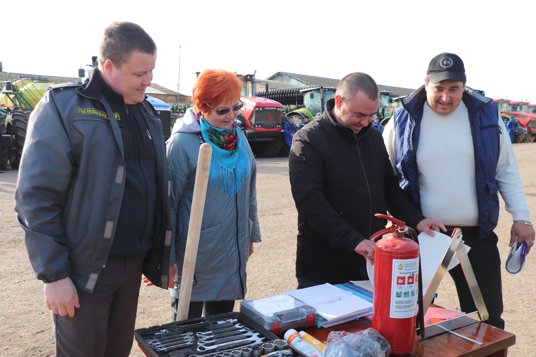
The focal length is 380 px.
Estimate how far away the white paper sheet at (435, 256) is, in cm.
154.0
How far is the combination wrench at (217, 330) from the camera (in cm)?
126.4
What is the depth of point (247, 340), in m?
1.172
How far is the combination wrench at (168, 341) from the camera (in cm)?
118.9
